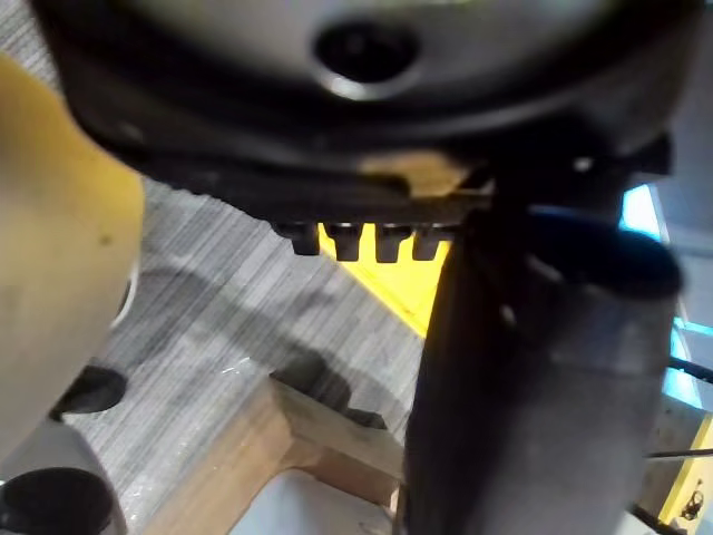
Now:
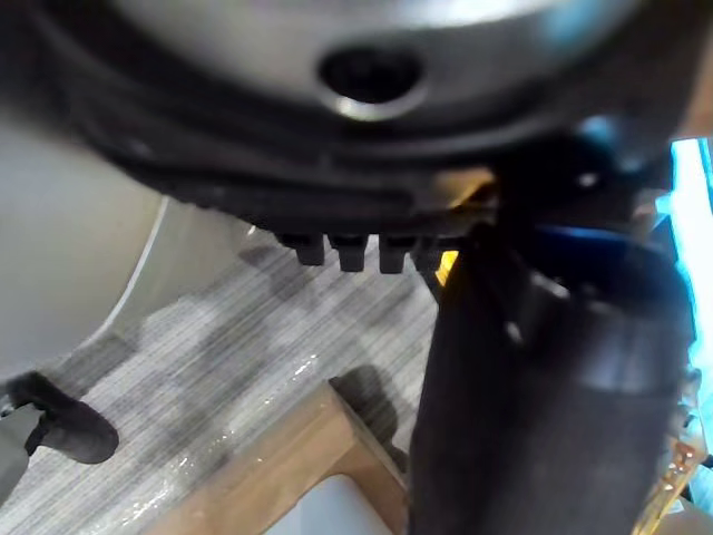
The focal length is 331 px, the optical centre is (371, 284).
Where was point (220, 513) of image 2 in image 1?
out of view
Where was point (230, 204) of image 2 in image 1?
on the gripper
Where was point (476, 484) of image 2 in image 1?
on the gripper
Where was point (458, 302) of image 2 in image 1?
on the gripper
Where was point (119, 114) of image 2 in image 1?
on the gripper
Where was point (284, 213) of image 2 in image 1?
on the gripper
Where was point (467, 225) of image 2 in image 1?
on the gripper
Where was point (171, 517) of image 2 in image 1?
out of view
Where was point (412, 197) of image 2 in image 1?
on the gripper
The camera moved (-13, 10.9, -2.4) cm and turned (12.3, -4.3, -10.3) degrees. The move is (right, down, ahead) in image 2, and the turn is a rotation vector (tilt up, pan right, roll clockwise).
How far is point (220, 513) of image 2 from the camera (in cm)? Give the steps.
In image 1: out of view, so can't triangulate
Depth ≈ 52.9 cm
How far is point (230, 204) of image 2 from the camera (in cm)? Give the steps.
In image 1: it moves with the camera, so can't triangulate
Depth ≈ 7.0 cm
